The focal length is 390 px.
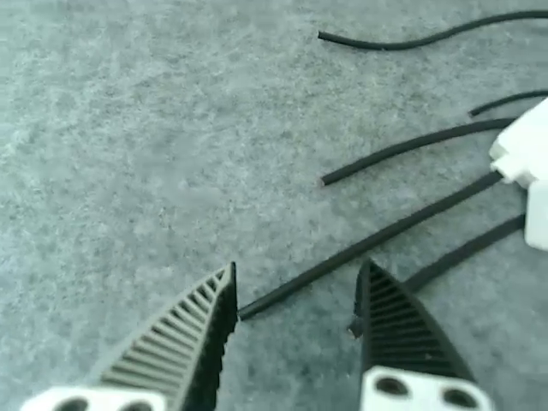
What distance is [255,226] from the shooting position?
0.167 meters

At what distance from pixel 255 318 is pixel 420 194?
9.0 centimetres

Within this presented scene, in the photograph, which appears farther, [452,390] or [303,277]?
[303,277]

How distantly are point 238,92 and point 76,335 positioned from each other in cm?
12.5

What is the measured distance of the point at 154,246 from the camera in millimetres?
163

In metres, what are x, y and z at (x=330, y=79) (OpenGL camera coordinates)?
(0.031, 0.060, -0.189)

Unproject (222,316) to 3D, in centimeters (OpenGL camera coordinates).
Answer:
(-1.2, -3.1, -10.8)

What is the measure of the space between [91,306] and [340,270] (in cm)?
10.2

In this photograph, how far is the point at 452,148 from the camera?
17.9 centimetres

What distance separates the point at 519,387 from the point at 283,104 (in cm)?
15.3

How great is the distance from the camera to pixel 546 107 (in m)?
0.175

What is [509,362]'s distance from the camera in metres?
0.153

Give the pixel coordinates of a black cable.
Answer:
(377, 240)

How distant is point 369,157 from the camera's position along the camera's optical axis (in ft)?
0.569

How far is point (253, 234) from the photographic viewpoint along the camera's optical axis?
0.546 ft

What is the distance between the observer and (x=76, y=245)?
0.163 m

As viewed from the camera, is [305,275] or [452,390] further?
[305,275]

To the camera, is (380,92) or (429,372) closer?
(429,372)
